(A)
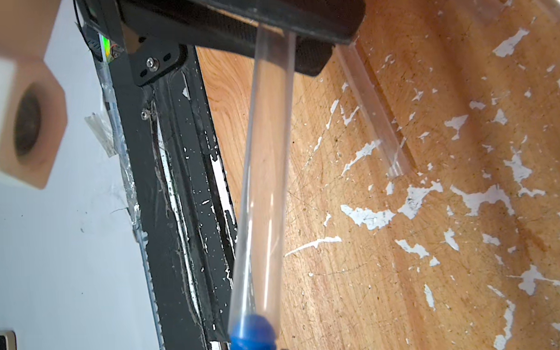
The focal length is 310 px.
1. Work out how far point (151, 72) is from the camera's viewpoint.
approx. 13.1 in
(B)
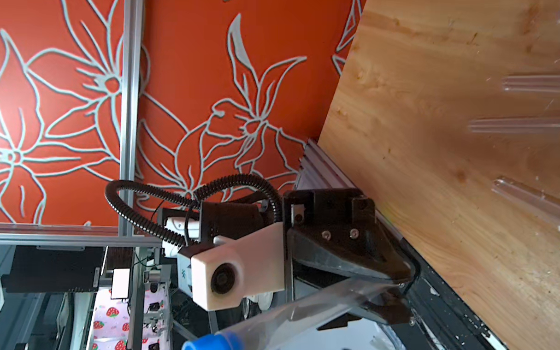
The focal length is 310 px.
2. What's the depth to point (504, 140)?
approx. 14.7 in
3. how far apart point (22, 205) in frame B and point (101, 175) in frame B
approx. 7.0 in
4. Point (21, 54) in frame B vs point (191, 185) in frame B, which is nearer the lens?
point (21, 54) in frame B
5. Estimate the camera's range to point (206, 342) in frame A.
approx. 11.5 in
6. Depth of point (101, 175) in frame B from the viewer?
approx. 25.6 in
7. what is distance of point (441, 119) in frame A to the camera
approx. 9.2 in
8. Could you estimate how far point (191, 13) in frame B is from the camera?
approx. 22.9 in
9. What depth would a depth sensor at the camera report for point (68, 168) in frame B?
approx. 24.4 in
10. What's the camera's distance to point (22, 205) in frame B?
approx. 24.4 in
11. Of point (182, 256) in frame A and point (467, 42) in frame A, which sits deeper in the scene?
point (182, 256) in frame A
